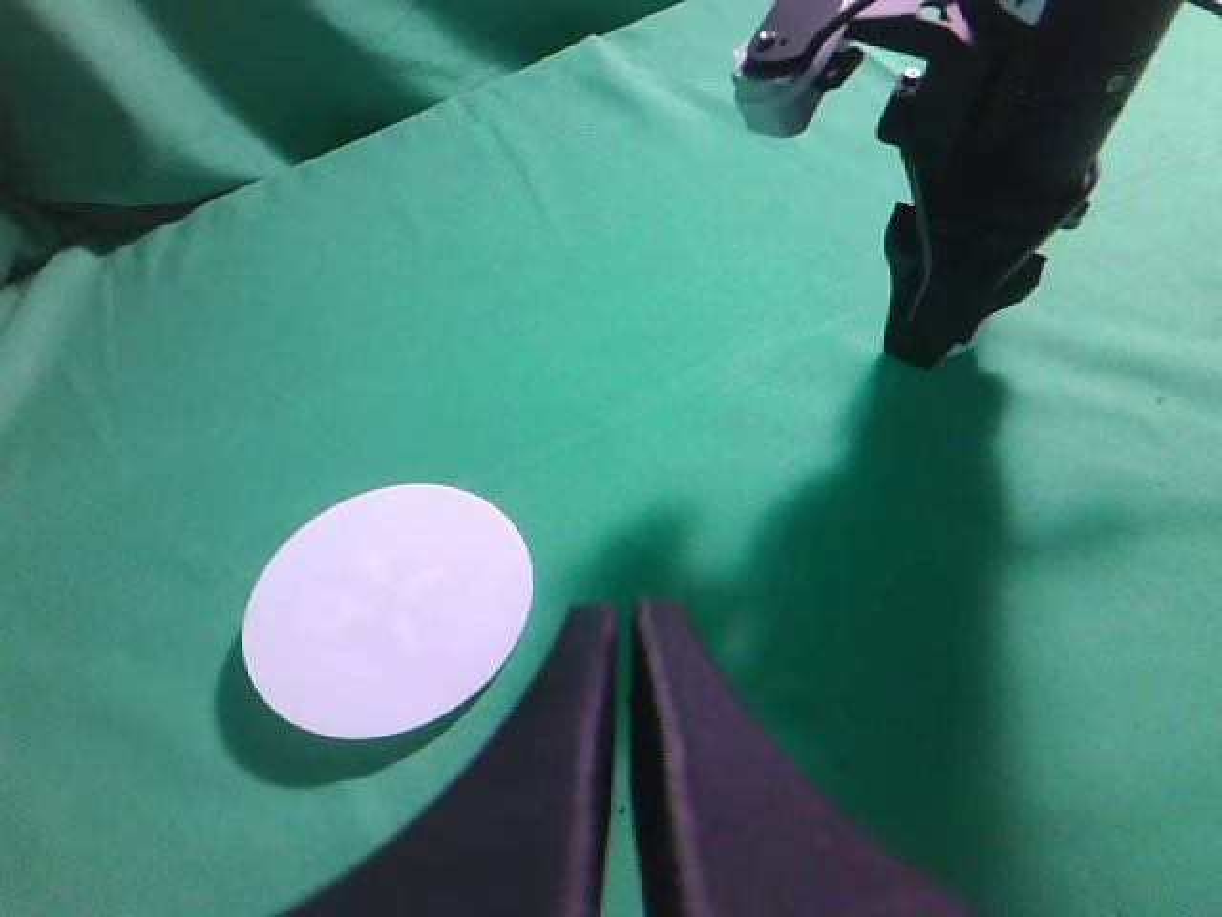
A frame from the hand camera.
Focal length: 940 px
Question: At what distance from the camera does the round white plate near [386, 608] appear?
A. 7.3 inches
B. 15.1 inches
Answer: B

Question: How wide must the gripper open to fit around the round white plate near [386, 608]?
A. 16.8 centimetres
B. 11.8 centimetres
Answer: B

